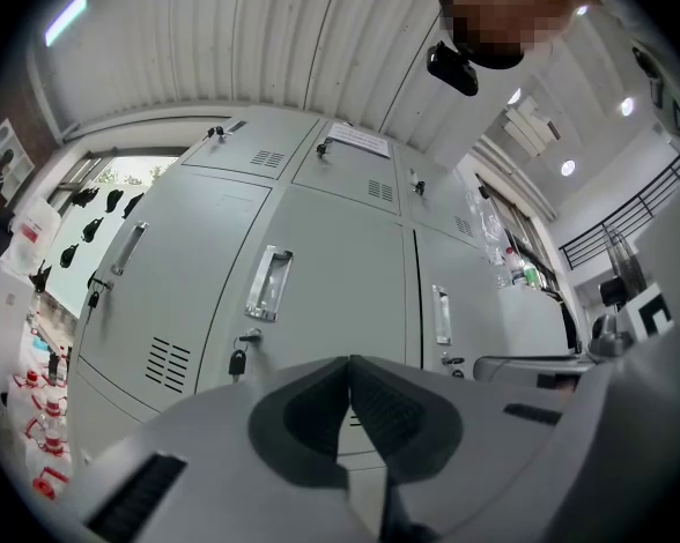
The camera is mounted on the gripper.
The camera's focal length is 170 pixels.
1. Looking at this photo, what's the depth of the point at 490,221? In centimetres, please. Answer in a sentence.
That's 66 centimeters.
2. Find the depth of the point at 412,175. In centimetres, please. Answer in a sentence.
It's about 51 centimeters away.
3. which is nearer, the point at 302,173 or the point at 357,294
Answer in a sentence.
It looks like the point at 357,294 is nearer.
4. Please estimate how far the point at 412,175 lies from the point at 271,179. In centimetres, please. Tell me briefly.
Close to 44 centimeters.
5. Report the depth value at the point at 271,179. In centimetres, please. Answer in a sentence.
It's roughly 34 centimeters from the lens.
6. How far does the point at 443,224 lie from the point of view of this shot? In centimetres, please. Answer in a sentence.
It's about 43 centimeters away.
7. Is the camera more than 20 centimeters away from the point at 362,160?
Yes
